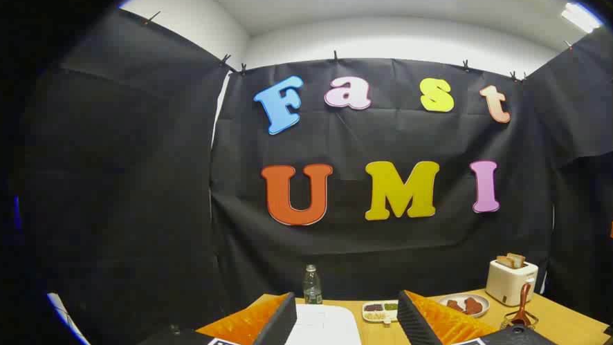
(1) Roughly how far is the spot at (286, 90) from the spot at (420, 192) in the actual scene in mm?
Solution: The straight-line distance between the spot at (286, 90) and the spot at (420, 192) is 870 millimetres.
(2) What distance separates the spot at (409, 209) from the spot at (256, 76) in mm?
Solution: The 3D distance between the spot at (409, 209) and the spot at (256, 76) comes to 1139 millimetres.
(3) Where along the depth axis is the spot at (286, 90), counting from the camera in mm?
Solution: The depth of the spot at (286, 90) is 1086 millimetres.
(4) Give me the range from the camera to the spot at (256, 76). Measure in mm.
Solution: The camera sees the spot at (256, 76) at a depth of 1148 millimetres.
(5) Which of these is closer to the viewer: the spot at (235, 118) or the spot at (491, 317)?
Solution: Measured from the camera, the closer of the spot at (235, 118) and the spot at (491, 317) is the spot at (491, 317).
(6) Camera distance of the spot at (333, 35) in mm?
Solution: The spot at (333, 35) is at a depth of 1349 millimetres.
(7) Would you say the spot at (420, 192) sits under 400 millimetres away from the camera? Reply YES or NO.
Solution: NO
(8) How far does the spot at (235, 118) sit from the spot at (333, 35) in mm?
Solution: Going straight from the spot at (333, 35) to the spot at (235, 118) covers 1013 millimetres.
